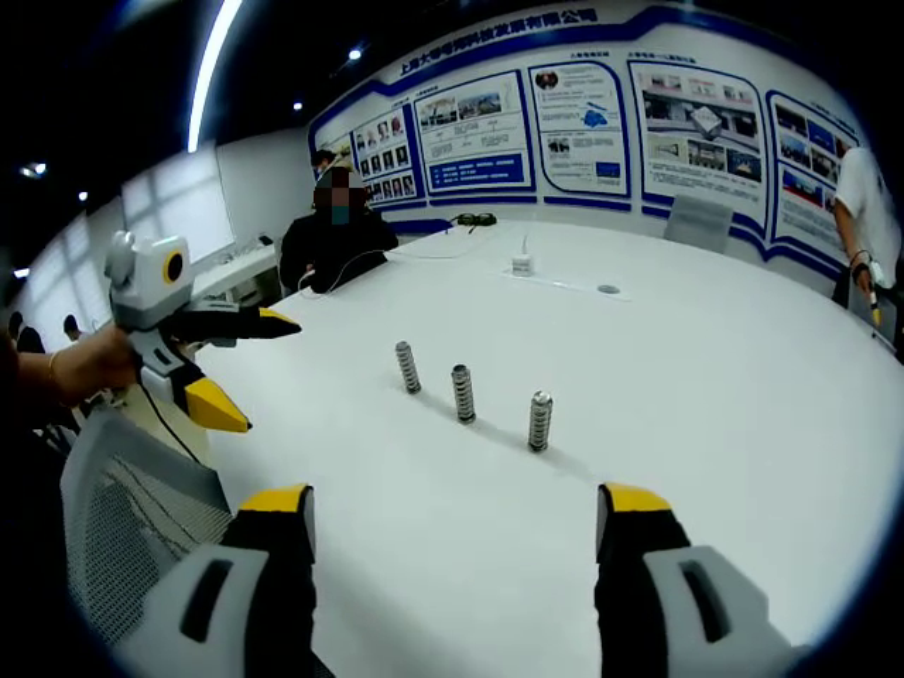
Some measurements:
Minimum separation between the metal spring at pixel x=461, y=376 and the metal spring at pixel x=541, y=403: 5.8 cm
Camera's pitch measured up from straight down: 59 degrees
